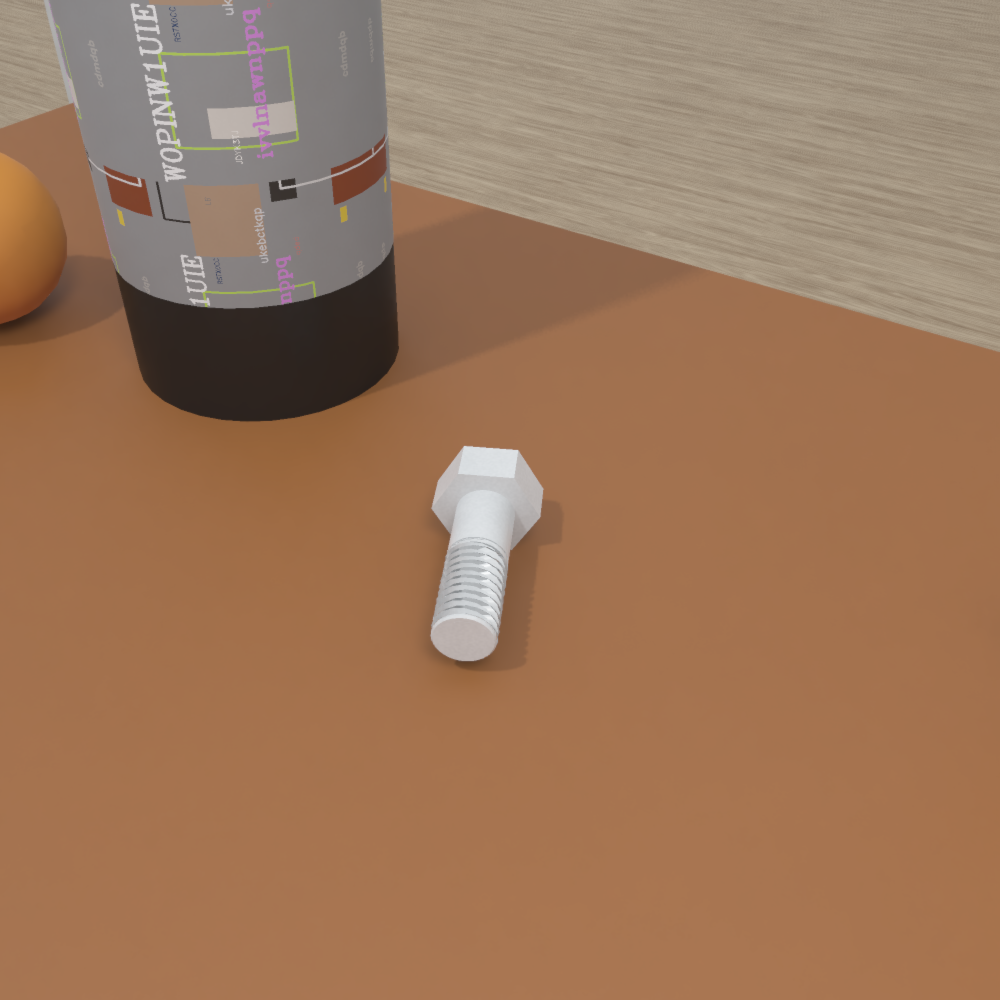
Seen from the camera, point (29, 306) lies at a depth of 351 millimeters.
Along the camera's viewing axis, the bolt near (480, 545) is 250 millimeters out.
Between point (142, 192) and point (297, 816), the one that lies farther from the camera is point (142, 192).
